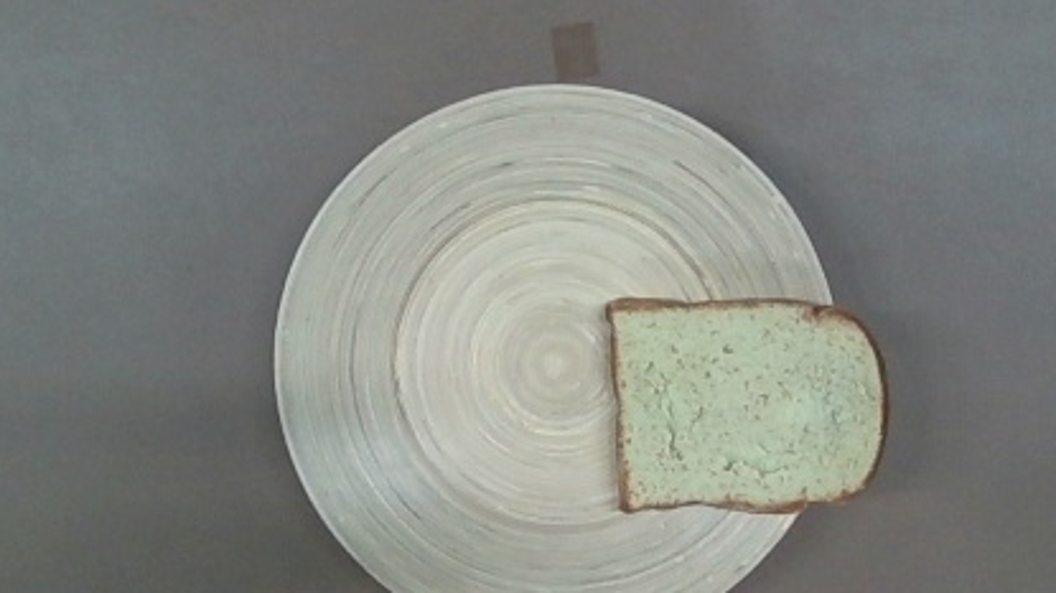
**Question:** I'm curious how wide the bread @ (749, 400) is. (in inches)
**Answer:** 5.5

